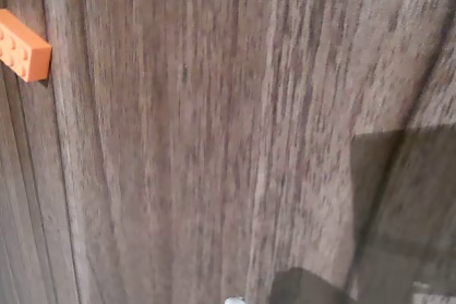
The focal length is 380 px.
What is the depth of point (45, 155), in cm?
19.5
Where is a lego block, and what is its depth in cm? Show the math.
Position in the image: (19, 47)
Endpoints: (2, 60), (28, 29)
Apparent size = sqrt((28 - 2)**2 + (60 - 29)**2) = 40 px
Actual size ~ 1.8 cm
Distance = focal length * actual size / apparent size = 380 * 1.8 / 40 = 17.1 cm
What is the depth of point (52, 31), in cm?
16.0
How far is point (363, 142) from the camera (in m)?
0.101
